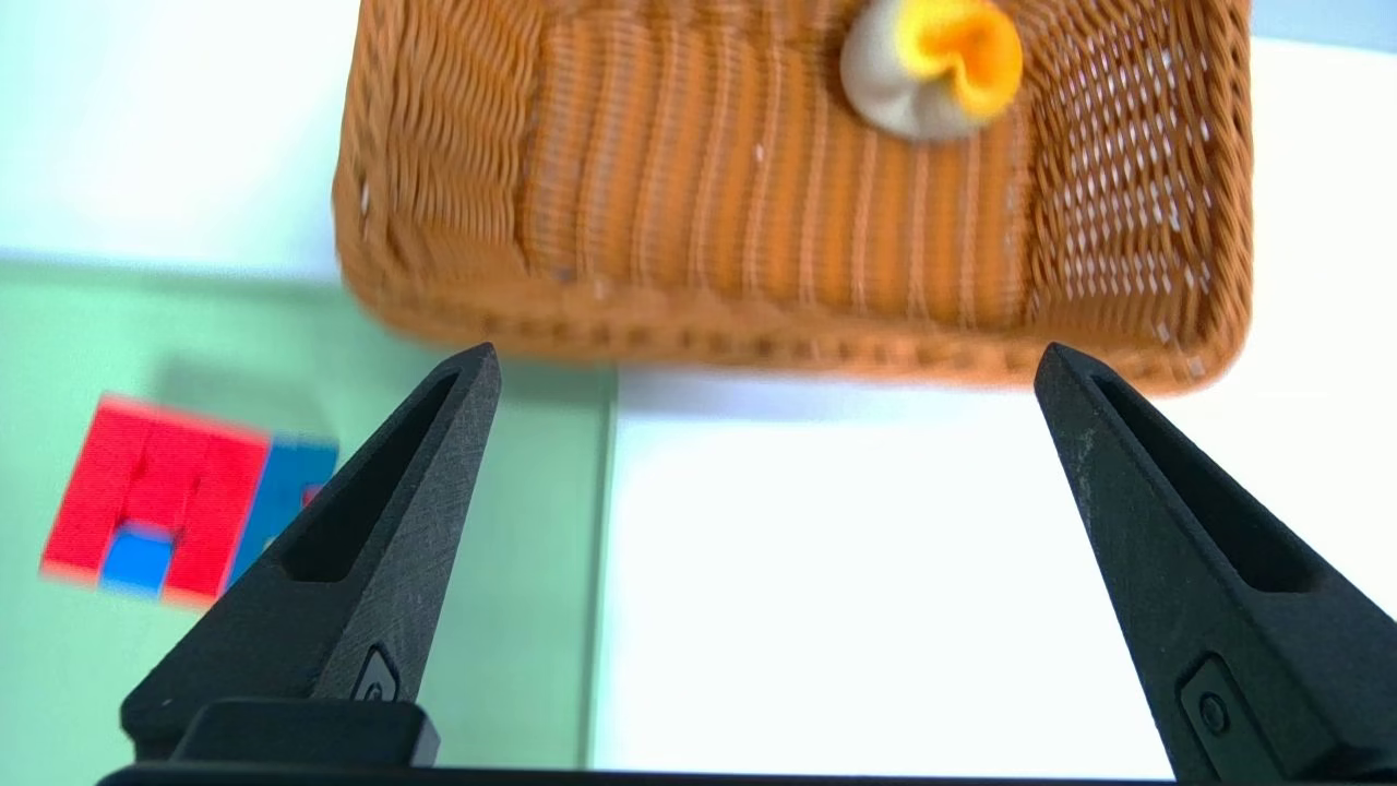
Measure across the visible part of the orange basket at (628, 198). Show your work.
Physical size ≈ 29.5 cm
Opposite edges: (333, 196), (1250, 196)
Size in pixels = 1250 - 333 = 917 px
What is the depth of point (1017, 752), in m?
0.291
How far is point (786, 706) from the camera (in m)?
0.286
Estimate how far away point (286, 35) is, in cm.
31.0
